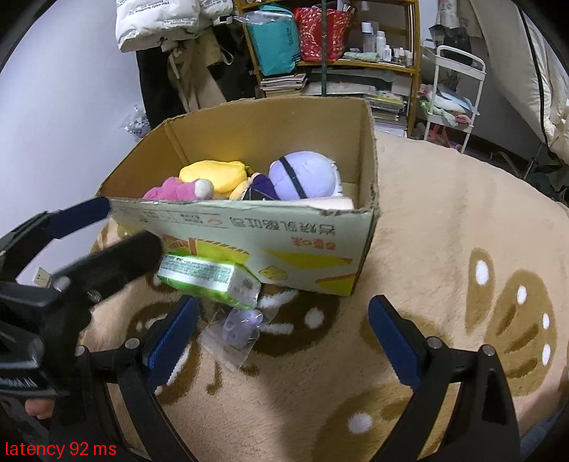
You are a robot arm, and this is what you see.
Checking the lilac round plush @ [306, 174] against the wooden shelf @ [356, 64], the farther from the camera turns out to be the wooden shelf.
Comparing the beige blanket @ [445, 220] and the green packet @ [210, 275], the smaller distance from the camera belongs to the green packet.
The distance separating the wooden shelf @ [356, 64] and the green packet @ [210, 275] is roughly 923 millimetres.
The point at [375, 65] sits 605 millimetres from the camera.
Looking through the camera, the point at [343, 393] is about 141 millimetres away.
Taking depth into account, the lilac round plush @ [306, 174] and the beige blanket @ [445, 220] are 174 millimetres apart.
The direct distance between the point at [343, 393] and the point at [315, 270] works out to 110 millimetres.
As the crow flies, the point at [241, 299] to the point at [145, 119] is 1071 millimetres.
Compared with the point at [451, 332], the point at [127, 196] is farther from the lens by 56 millimetres.
